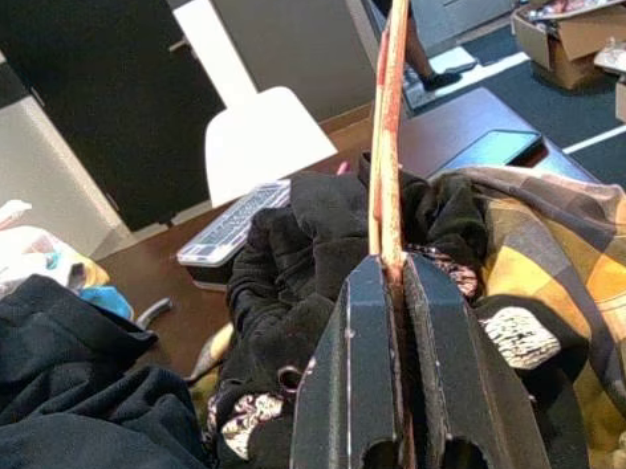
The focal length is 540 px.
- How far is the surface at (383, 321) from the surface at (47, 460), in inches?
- Roughly 8.7 inches in a straight line.
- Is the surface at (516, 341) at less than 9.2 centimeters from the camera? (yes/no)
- no
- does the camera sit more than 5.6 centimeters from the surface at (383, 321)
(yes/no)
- yes
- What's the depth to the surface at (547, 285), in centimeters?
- The depth is 26.0 centimeters.
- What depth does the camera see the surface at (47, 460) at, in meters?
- It's roughly 0.244 meters from the lens.
